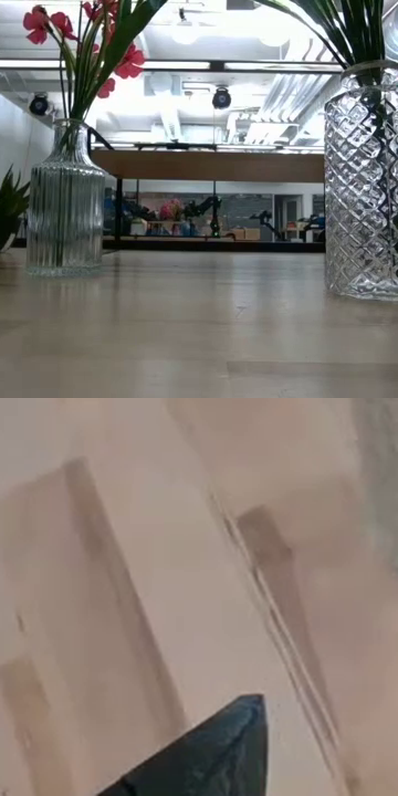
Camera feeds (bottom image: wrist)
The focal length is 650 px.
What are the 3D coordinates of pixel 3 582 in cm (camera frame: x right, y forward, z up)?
(-7.1, 26.8, 0.5)

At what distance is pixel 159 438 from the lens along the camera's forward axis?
10.59 inches

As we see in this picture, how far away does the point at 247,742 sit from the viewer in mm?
89

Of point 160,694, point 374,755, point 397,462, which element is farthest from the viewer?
point 160,694

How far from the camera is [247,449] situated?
25.5 cm

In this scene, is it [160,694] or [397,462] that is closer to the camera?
[397,462]

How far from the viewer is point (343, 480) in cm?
23.7

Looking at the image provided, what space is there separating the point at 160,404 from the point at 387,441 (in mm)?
146

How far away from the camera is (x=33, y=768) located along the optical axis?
23.7cm

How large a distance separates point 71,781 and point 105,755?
0.046 feet

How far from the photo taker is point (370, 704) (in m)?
0.207

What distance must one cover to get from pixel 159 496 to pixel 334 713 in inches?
4.29

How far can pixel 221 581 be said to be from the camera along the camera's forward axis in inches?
9.43

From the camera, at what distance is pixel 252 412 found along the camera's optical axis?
260mm

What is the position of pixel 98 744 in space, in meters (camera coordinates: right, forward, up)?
(-0.032, 0.233, -0.051)

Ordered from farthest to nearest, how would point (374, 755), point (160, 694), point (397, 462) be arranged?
1. point (160, 694)
2. point (374, 755)
3. point (397, 462)

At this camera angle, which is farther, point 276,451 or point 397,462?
point 276,451

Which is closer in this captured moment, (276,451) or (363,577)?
(363,577)

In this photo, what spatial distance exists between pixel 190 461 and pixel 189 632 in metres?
0.070

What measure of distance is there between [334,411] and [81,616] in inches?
4.88

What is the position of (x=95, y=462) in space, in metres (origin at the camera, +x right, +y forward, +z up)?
(-0.039, 0.274, 0.053)

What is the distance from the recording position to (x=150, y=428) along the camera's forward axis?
0.272 m

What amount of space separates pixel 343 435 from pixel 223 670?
101mm
